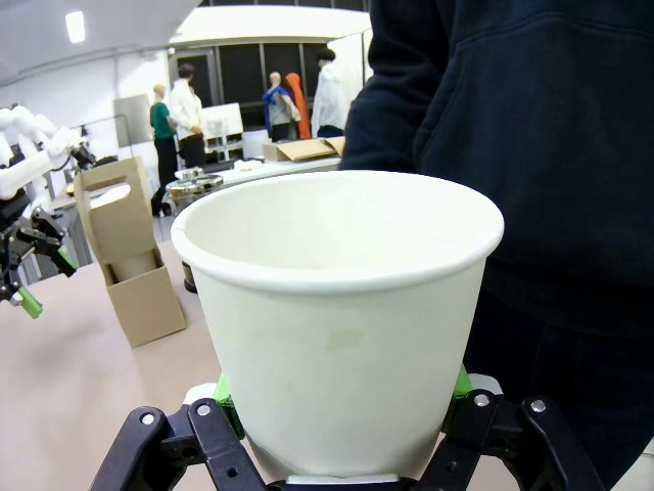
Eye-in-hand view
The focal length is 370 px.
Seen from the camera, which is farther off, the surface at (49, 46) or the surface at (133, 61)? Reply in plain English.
Out of the surface at (49, 46) and the surface at (133, 61), the one further from the camera is the surface at (133, 61).
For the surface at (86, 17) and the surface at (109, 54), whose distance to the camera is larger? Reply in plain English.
Depth comparison of the surface at (86, 17) and the surface at (109, 54): the farther is the surface at (109, 54).
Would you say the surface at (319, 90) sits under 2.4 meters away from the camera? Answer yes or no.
No
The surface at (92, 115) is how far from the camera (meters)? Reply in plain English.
From the viewpoint of this photo, the surface at (92, 115) is 4.82 meters away.
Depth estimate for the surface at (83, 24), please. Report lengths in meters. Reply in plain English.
The depth of the surface at (83, 24) is 2.99 meters.
